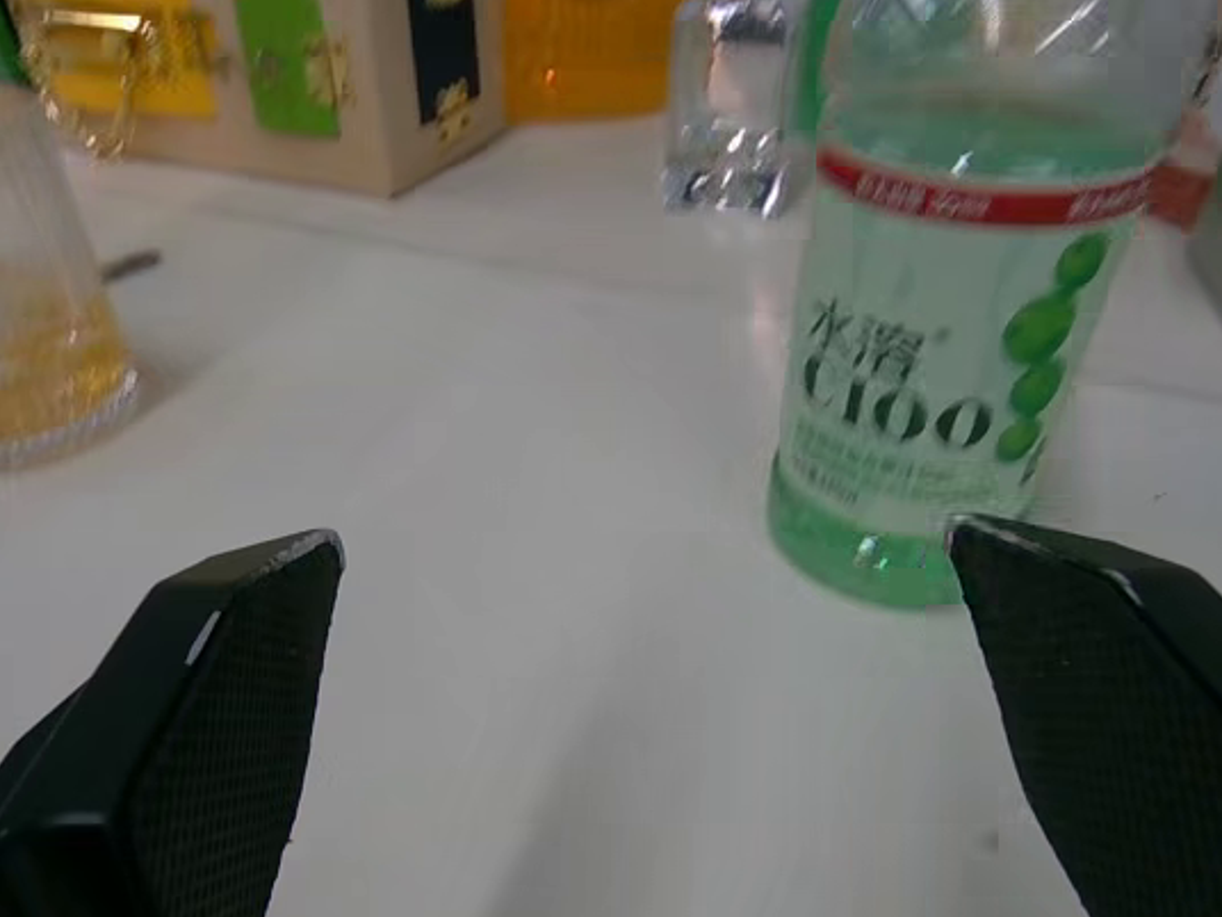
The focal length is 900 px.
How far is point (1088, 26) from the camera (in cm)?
14.3
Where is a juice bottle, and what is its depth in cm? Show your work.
Position in the image: (947, 336)
Edge pixels: (810, 221), (1107, 291)
Apparent size = sqrt((1107 - 810)**2 + (291 - 221)**2) = 305 px
True size ~ 5.8 cm
Distance = focal length * true size / apparent size = 900 * 5.8 / 305 = 17.1 cm
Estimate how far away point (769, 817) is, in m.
0.167
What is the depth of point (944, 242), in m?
0.165
